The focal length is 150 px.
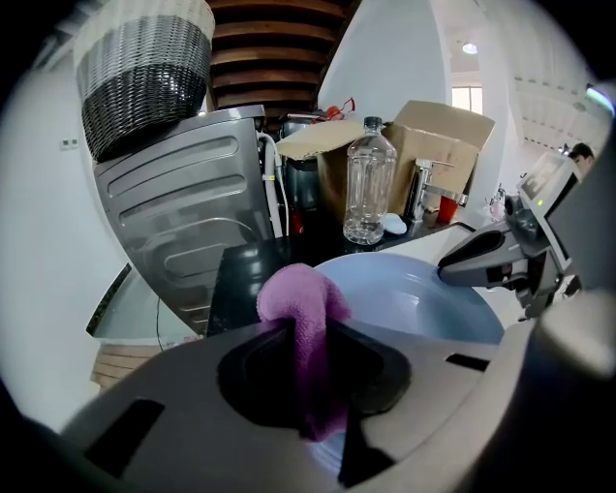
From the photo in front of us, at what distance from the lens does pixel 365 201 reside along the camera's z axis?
23.3 centimetres

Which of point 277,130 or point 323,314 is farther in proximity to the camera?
point 277,130

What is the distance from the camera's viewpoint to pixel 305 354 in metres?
0.074

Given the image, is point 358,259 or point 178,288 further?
point 178,288

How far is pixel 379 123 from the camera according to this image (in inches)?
7.13

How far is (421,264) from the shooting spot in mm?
171

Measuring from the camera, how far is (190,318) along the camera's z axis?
51.6 centimetres

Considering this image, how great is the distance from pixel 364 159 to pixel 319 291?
20.8 cm

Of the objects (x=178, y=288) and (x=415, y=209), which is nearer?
(x=415, y=209)

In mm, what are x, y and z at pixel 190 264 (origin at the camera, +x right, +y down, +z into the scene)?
(-377, 59, 394)

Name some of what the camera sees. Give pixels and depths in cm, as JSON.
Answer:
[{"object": "cloth", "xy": [303, 310], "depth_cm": 8.7}, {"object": "plate", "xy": [415, 294], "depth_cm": 16.9}]

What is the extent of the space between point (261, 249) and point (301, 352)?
23.4 cm

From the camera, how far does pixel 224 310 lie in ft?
0.545

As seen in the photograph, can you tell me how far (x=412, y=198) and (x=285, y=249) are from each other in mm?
368

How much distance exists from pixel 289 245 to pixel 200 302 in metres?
0.497

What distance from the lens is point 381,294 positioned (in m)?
0.179

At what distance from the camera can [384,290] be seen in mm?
182

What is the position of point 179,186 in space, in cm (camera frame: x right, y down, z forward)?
(-32.1, -15.0, 28.2)
